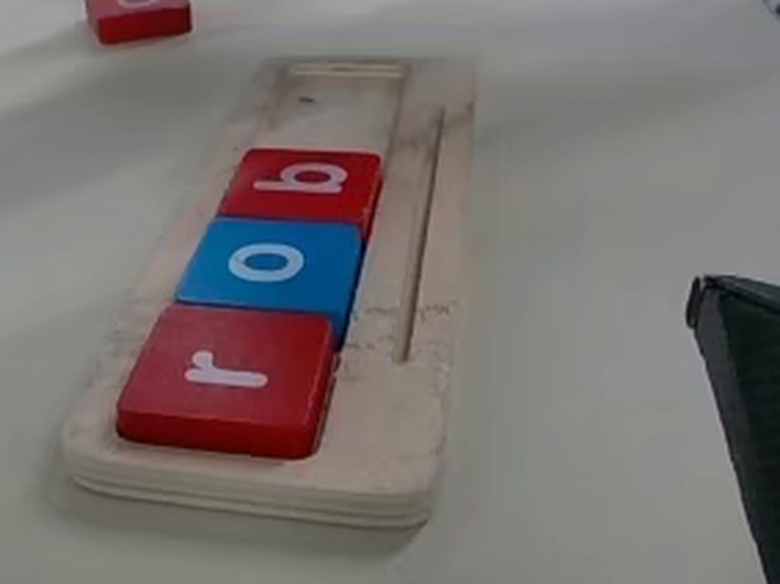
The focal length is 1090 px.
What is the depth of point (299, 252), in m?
0.20
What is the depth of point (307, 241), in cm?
19.9
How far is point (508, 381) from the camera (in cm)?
17.6
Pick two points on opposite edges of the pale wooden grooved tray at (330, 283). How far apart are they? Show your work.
Real size ~ 5.8 cm
Edges: (152, 261), (461, 300)
Size in pixels = sqrt((461 - 152)**2 + (300 - 261)**2) = 311 px
